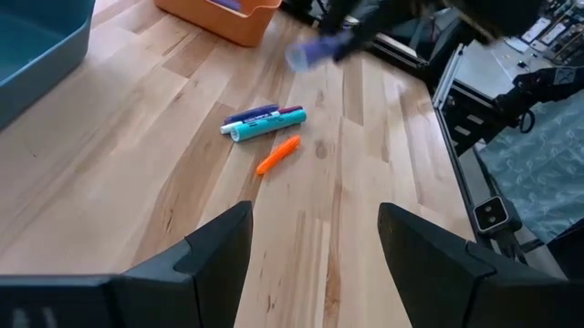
Prompt: Camera-to-point column 511, row 196 range? Use centimeters.
Response: Around 235.3 cm.

Prompt: Which is at less depth: point column 318, row 115 or point column 155, row 84?
Response: Point column 155, row 84.

Prompt: how far point column 203, row 307 from point column 165, row 225
Use centimeters.
Response: Around 21.8 cm.

Prompt: does point column 165, row 225 sit closer to the lens than point column 557, row 130 does
Write 1 for yes and 0 for no.
Response: 1

Prompt: Find the depth of point column 67, row 58. Use centimeters.
Response: Around 29.4 cm.

